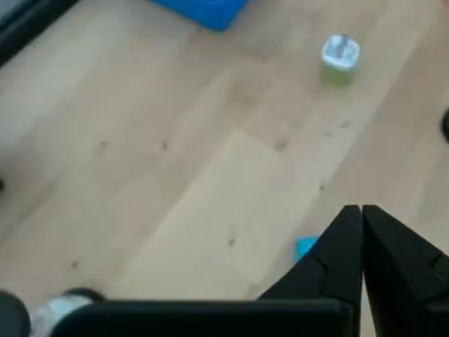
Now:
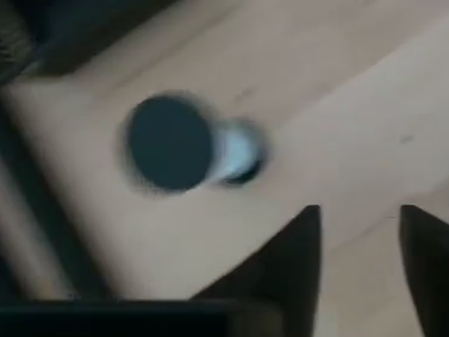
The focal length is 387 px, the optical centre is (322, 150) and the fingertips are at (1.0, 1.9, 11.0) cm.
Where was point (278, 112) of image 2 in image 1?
[111, 268]
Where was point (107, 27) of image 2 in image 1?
out of view
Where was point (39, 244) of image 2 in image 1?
out of view
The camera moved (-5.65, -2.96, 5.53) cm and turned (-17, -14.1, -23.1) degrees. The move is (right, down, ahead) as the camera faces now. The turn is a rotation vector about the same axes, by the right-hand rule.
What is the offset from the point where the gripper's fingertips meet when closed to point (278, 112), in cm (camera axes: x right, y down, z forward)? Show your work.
In image 1: (111, 268)
Lens distortion: small
With the camera's turn undone = (111, 268) rotated by (17, 14.1, 23.1) degrees = (219, 83)
Disparity in x = 219 - 278 = -59 px
Pixels from centre = 219 - 322 = -103 px
Depth = (focal length · move right - pixels from centre · move ahead) / disparity = (387 · (-5.65) - (-103) · 5.53) / (-59) = (-2186.55 - (-569.59)) / (-59) = -1616.96 / (-59) = 27.4 cm
Right of the camera = (x - centre x) · depth / focal length = (278 - 322) · 27.4 / 387 = -3.1 cm
Down from the camera = (y - centre y) · depth / focal length = (112 - 150) · 27.4 / 387 = -2.7 cm
Offset = (right, down, depth) - fingertips = (-3.1, -2.7, 27.4) - (1.0, 1.9, 11.0) = (-4.1, -4.6, 16.4) cm
Between the fingers? no
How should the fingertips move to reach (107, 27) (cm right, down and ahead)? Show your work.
In image 1: out of view, so can't triangulate
Depth ≈ 24.9 cm
Right of the camera = (x - centre x) · depth / focal length = (107 - 322) · 24.9 / 387 = -13.8 cm
Down from the camera = (y - centre y) · depth / focal length = (27 - 150) · 24.9 / 387 = -7.9 cm
Offset = (right, down, depth) - fingertips = (-13.8, -7.9, 24.9) - (1.0, 1.9, 11.0) = (-14.8, -9.8, 13.9) cm
Between the fingers? no
